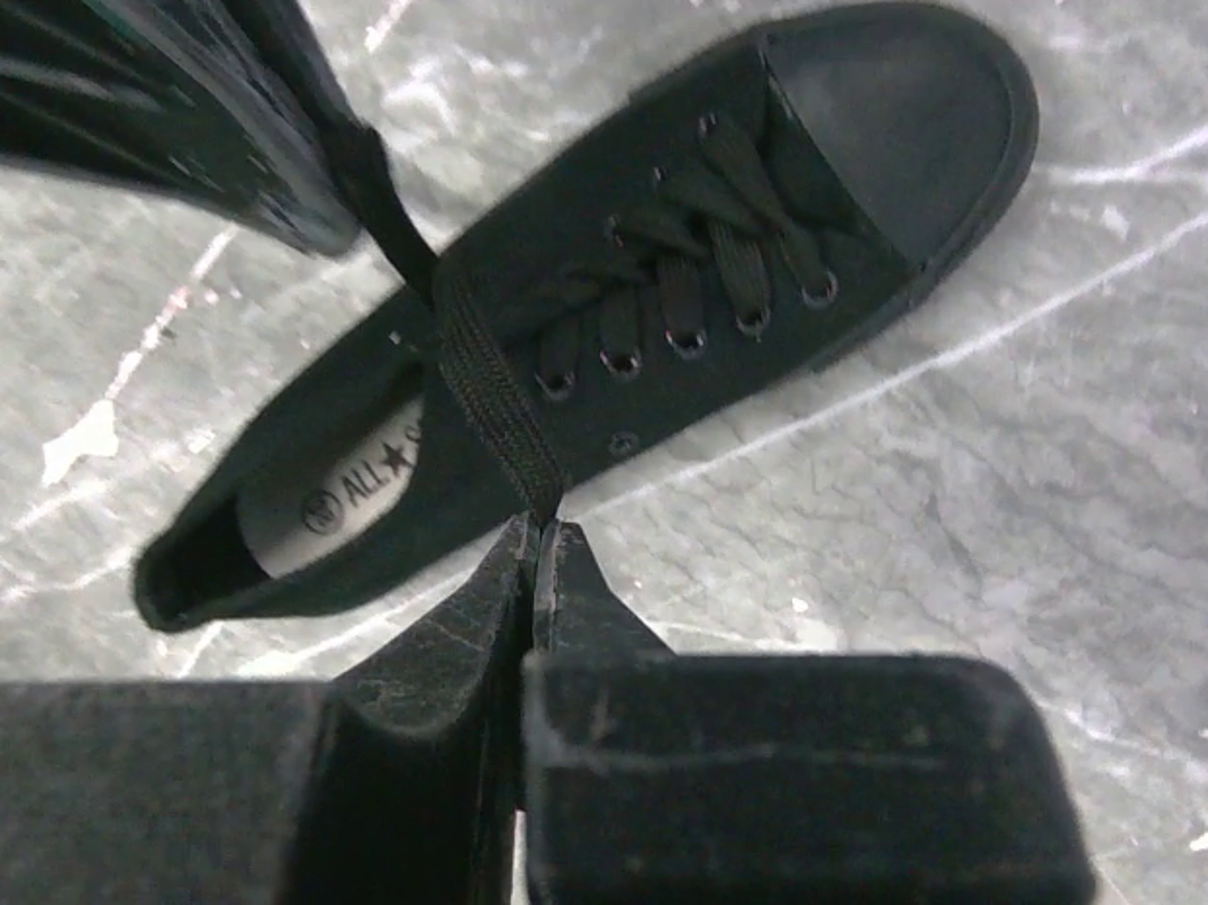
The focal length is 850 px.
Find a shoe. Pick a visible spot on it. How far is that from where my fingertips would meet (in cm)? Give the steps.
Where the fingertips would meet: at (547, 541), depth ≈ 14.9 cm
Shoe: at (756, 216), depth ≈ 19.7 cm
Ahead = object depth - fingertip depth = 19.7 - 14.9 = 4.8 cm
Right of the fingertips ≈ 4.7 cm
Down from the fingertips ≈ -7.0 cm
Distance = √(ahead² + right² + down²) = √(4.8² + 4.7² + (-7.0)²) = 9.7 cm
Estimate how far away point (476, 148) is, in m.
0.254
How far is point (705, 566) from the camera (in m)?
0.252
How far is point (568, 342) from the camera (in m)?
0.197
